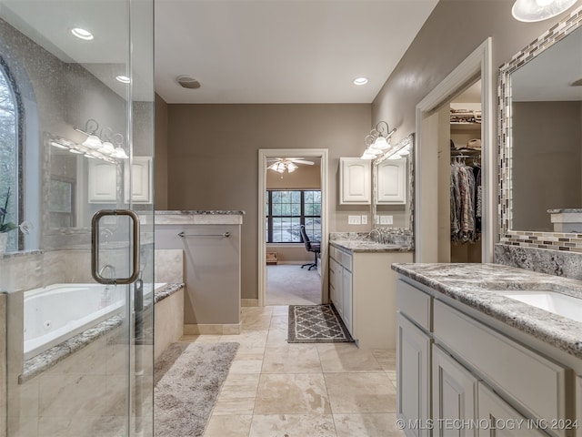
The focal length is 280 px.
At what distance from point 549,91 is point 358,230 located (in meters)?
2.71

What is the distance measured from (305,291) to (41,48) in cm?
415

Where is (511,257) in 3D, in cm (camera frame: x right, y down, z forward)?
(106, 19, 135)

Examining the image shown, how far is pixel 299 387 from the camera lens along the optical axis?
75.2 inches

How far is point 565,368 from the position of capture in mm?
564

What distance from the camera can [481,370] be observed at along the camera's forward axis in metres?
0.80

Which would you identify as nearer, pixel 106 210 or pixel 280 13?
pixel 106 210

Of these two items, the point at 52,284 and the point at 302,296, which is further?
the point at 302,296

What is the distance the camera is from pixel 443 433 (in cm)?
101

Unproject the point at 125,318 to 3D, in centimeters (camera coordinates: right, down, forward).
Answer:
(-73, 44, 123)

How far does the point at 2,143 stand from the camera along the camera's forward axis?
901 mm

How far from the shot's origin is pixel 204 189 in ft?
12.6

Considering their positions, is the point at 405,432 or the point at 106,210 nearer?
the point at 106,210

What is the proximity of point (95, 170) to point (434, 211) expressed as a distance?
2.39 m

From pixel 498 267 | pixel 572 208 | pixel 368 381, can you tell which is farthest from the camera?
pixel 368 381

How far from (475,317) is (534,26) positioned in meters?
1.30

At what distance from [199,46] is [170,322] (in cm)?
256

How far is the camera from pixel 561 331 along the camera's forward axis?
567 mm

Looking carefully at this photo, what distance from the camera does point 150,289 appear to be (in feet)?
4.51

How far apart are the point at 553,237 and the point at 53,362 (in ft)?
6.61

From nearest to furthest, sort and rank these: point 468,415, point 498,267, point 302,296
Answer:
point 468,415 < point 498,267 < point 302,296

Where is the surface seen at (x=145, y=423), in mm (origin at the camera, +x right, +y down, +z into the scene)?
(-671, 942, 1282)

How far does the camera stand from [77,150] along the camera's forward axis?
125 centimetres
